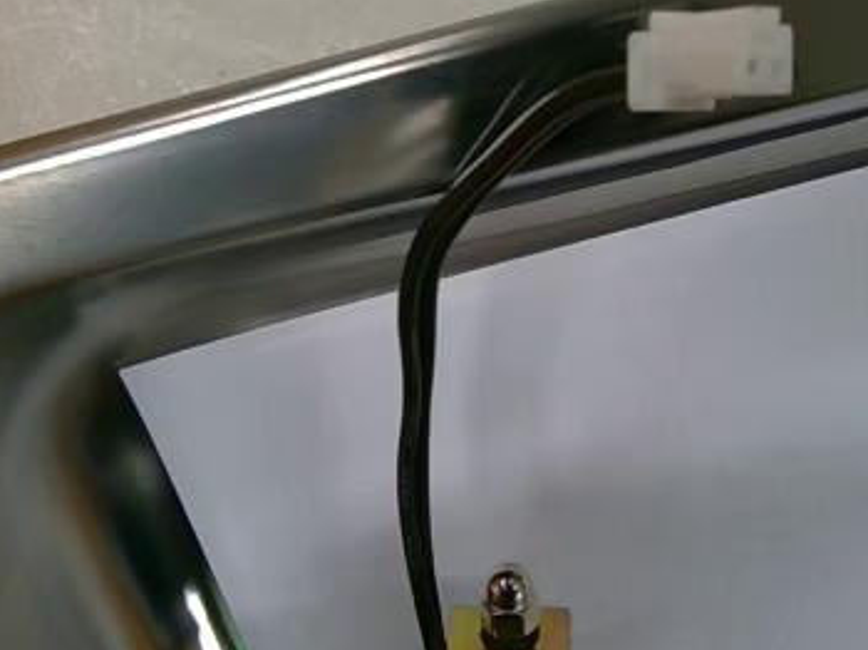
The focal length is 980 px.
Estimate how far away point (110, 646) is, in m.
0.111
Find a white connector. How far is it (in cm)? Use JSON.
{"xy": [675, 60], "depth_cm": 7.2}
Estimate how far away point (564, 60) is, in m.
0.073
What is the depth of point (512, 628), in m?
0.096
